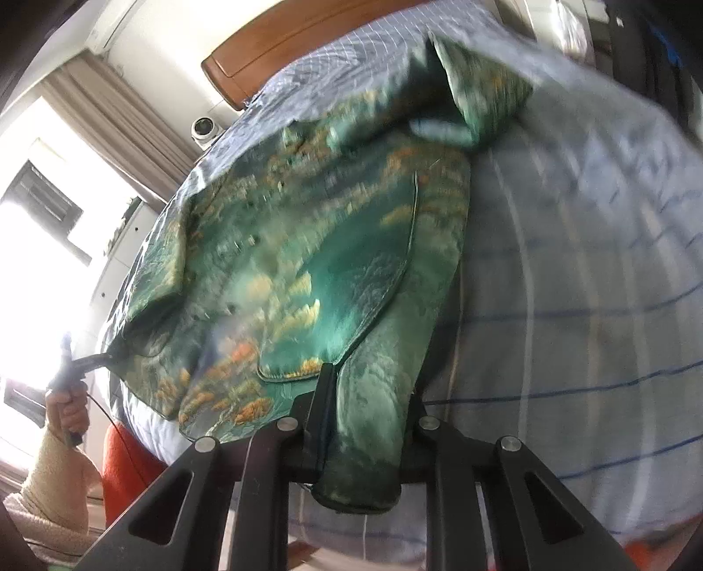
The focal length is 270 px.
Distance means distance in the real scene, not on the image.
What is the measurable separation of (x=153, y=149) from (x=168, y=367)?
2.33 meters

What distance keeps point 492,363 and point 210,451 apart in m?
0.15

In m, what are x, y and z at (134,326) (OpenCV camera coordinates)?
(-0.360, 0.043, 0.333)

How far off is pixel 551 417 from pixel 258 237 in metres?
0.33

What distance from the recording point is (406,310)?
0.12 metres

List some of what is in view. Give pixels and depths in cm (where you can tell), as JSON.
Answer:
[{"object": "curtains", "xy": [118, 118]}, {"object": "small white fan", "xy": [204, 130], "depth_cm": 158.6}, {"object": "wooden headboard", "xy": [286, 39]}, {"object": "jacket", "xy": [307, 245]}]

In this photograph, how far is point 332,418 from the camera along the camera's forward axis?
0.09 metres

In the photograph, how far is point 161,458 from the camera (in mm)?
228

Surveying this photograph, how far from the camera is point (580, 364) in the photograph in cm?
11.0

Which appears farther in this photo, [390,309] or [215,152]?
[215,152]

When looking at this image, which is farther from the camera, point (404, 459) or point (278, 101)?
point (278, 101)

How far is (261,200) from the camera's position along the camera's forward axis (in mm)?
360

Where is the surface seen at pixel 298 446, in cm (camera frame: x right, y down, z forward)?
(-1.7, 4.6, 7.4)

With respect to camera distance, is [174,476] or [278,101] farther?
[278,101]

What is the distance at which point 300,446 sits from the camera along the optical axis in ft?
0.24

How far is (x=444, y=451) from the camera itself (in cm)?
6.5

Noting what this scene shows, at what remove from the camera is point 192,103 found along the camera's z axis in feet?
4.93

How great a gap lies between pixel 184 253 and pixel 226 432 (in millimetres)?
363
